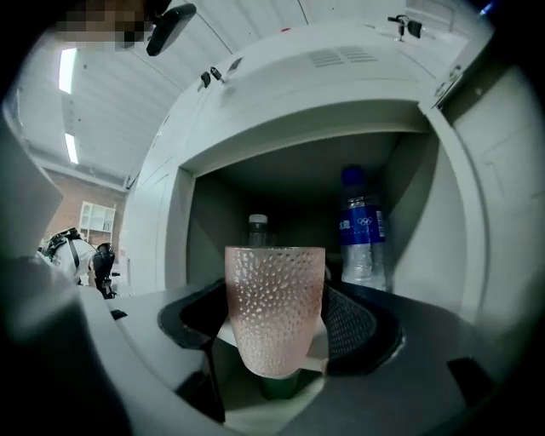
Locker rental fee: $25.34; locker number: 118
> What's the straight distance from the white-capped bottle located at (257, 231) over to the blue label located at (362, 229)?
17.9 centimetres
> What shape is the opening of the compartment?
Roughly rectangular
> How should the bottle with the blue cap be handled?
Grip it gently around the middle and keep it upright so the plastic isn't crushed.
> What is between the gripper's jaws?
A pink textured cup
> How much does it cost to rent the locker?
Renting the locker costs $25.34.
